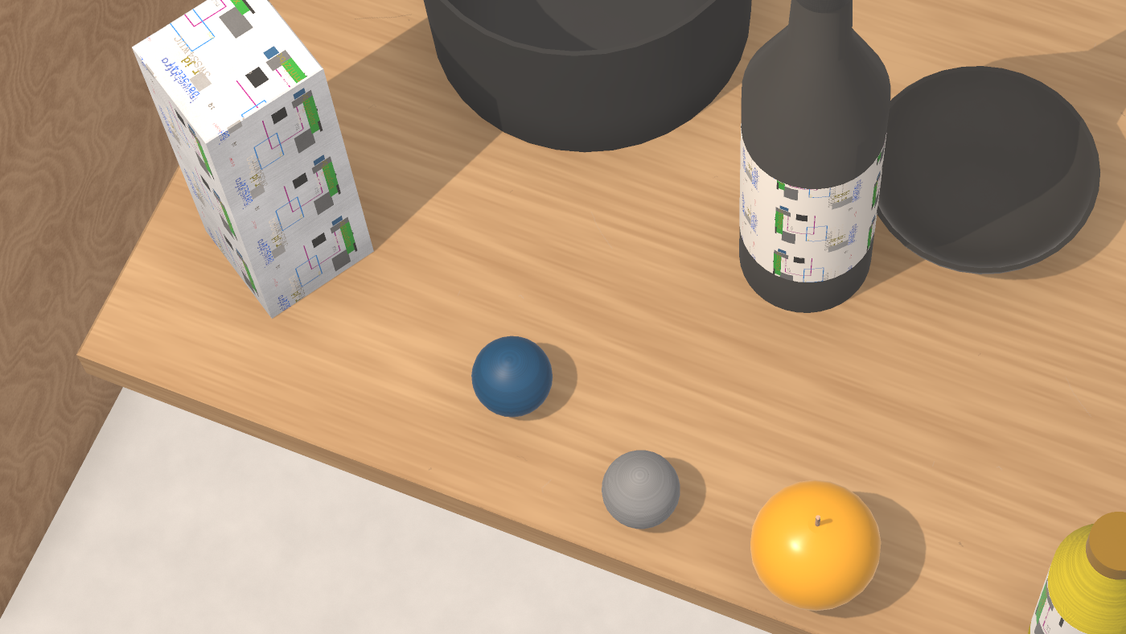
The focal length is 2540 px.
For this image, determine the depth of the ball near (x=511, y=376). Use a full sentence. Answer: In this image, the depth of the ball near (x=511, y=376) is roughly 4.6 ft.
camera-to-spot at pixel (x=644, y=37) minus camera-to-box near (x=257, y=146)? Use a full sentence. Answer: From the viewpoint, the spot at pixel (x=644, y=37) is farther than the box near (x=257, y=146) by approximately 0.7 ft.
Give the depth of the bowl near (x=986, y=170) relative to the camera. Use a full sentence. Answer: Judging by eye, the bowl near (x=986, y=170) is 4.8 ft from the camera.
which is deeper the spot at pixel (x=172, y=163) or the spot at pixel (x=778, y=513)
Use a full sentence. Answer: Looking at the spot at pixel (x=172, y=163) and the spot at pixel (x=778, y=513), the one further back is the spot at pixel (x=172, y=163).
